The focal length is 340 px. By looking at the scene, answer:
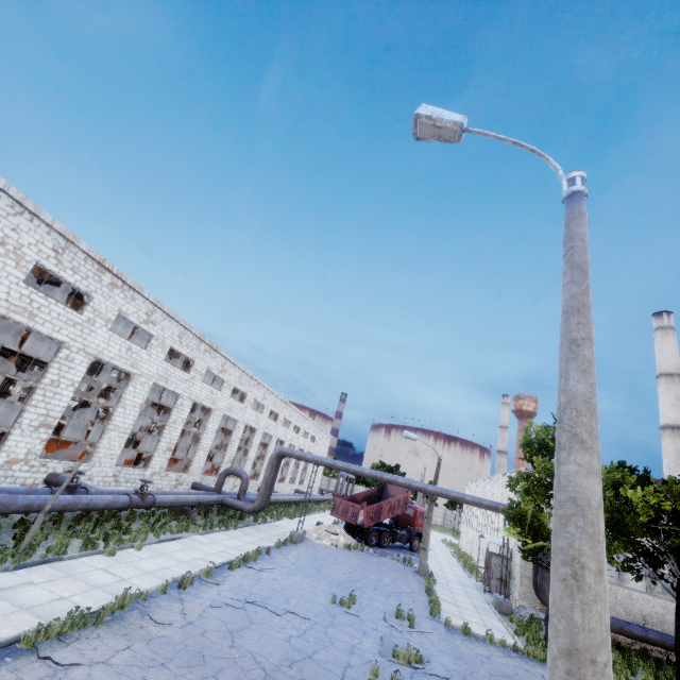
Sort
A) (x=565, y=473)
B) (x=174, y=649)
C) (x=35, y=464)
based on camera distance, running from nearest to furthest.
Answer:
1. (x=565, y=473)
2. (x=174, y=649)
3. (x=35, y=464)

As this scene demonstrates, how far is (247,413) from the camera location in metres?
33.4

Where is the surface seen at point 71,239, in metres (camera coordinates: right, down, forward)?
(-12.05, -4.51, 15.27)

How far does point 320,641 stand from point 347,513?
57.6 ft

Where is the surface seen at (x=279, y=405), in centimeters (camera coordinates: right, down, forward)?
(-719, 783, 4075)

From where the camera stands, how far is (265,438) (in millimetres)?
40750

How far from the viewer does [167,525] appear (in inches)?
674

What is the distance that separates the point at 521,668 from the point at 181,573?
12.3m

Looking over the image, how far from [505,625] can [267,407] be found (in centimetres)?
2744

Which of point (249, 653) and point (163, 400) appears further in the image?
point (163, 400)

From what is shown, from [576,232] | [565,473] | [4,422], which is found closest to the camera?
[565,473]

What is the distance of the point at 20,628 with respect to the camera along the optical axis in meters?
7.02

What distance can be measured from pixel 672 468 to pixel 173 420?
49149 mm

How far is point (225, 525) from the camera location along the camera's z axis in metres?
19.9

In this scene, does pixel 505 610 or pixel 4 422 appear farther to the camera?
pixel 4 422

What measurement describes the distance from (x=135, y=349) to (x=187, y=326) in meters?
4.02

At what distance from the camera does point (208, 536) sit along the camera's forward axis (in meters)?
17.7

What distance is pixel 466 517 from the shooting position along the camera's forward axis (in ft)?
143

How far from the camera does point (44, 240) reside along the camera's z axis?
14484 mm

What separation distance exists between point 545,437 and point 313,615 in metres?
13.5

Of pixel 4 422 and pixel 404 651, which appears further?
pixel 4 422

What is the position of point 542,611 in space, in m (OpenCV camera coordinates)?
(11.55, 15.49, 19.41)

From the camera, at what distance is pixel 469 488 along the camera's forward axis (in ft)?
140
